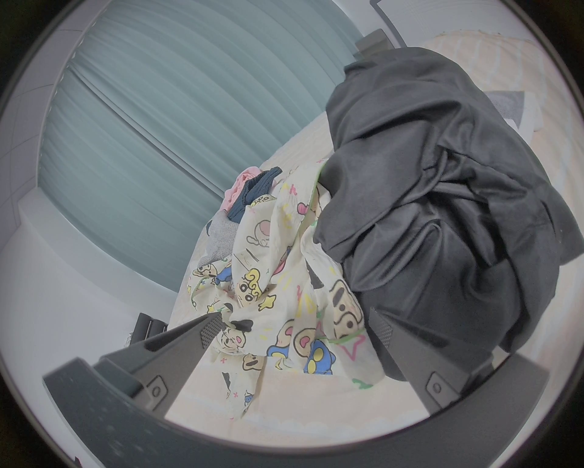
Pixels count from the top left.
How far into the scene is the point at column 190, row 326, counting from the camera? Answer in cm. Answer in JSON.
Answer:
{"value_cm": 6.2}
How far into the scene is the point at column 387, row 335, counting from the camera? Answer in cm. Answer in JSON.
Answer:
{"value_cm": 6.8}
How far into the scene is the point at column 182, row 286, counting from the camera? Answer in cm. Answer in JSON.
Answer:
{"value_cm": 72.9}
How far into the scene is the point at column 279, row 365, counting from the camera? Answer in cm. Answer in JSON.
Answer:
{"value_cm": 14.9}
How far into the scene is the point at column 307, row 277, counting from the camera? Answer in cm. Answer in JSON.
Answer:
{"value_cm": 14.1}
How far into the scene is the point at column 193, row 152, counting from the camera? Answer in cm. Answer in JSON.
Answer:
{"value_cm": 97.6}
